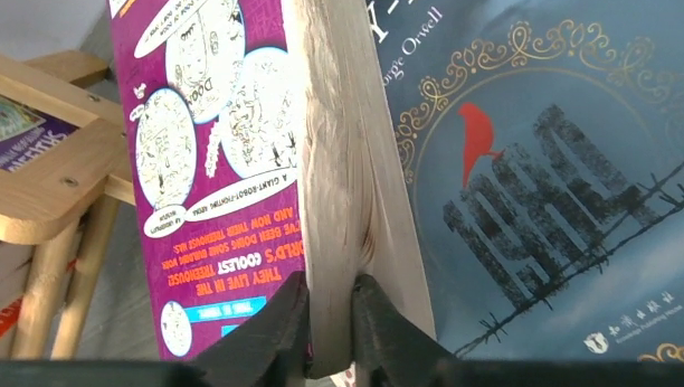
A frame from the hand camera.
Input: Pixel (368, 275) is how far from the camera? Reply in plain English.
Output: Depth: 13.8 centimeters.
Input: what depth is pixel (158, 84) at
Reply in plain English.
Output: Its depth is about 20.1 centimeters.
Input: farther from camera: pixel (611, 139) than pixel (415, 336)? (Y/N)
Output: Y
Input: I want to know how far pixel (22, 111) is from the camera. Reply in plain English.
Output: It's roughly 27.8 centimeters from the lens.
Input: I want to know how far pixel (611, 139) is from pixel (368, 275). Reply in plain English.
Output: About 7.2 centimeters apart.
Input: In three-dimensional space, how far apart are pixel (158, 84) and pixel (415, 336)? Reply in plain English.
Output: Best guess: 15.8 centimeters.
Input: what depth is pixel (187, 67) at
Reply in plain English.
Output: Somewhere near 18.7 centimeters.
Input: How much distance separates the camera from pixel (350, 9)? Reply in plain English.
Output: That's 14.7 centimeters.
